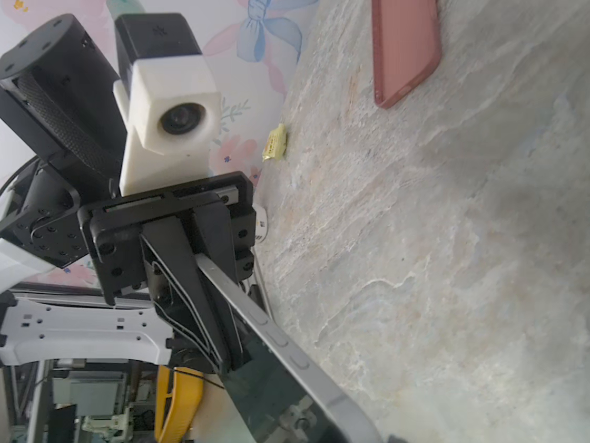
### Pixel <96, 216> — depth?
0.177 m

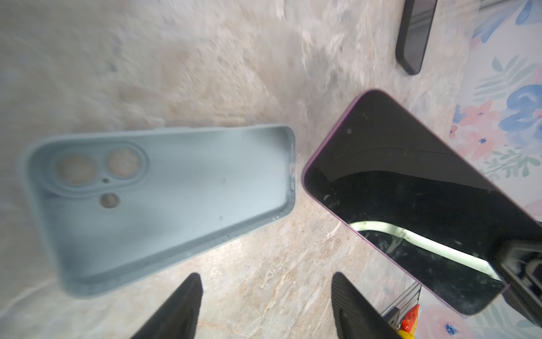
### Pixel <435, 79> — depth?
0.364 m

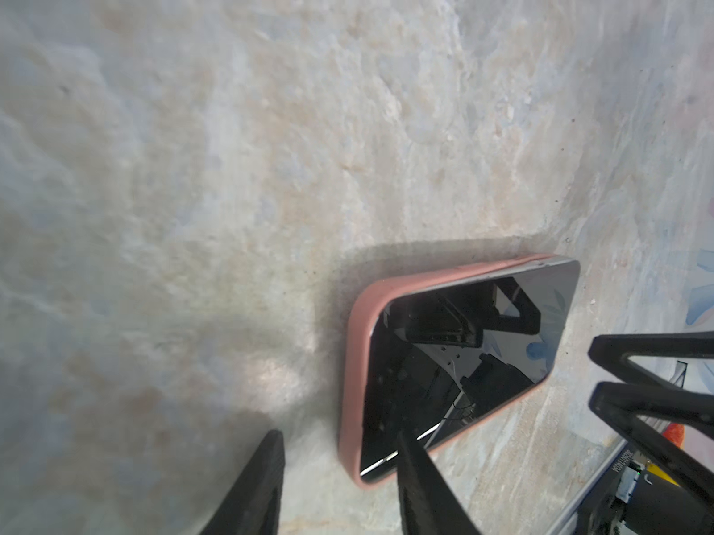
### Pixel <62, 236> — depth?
0.059 m

